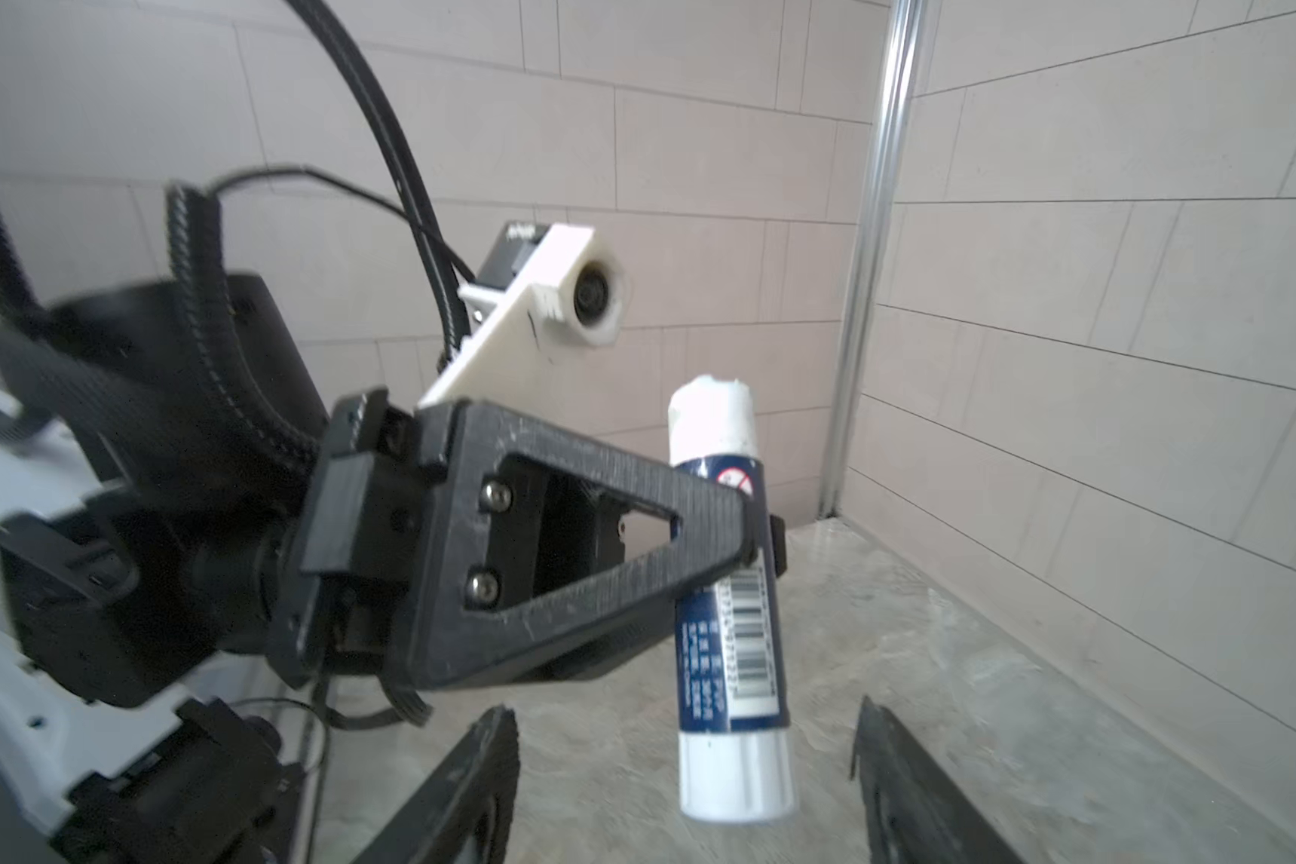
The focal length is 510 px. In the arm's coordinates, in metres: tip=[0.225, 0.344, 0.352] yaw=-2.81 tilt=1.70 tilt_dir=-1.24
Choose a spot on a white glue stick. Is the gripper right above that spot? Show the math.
White glue stick: at (737, 786)
Spot straight below the gripper: (676, 820)
Error right in the image ≈ 0.011 m
Error up in the image ≈ 0.001 m
Image right, in the arm's axes = (cos(yaw), sin(yaw)) = (cos(-2.81), sin(-2.81)) = (-0.946, -0.326)
Image up, in the arm's axes = (-sin(yaw), cos(yaw)) = (0.326, -0.946)
Move = error right × image right + error up × image up = 0.011 × (-0.946, -0.326) + 0.001 × (0.326, -0.946) = (-0.010, -0.005) m
Target = tip + move = (0.225, 0.344) + (-0.010, -0.005) = (0.215, 0.339) m
Distance to move = √((-0.010)² + (-0.005)²) = 0.011 m
Lined up (within 0.02 m)? 0.011 < 0.02, so yes
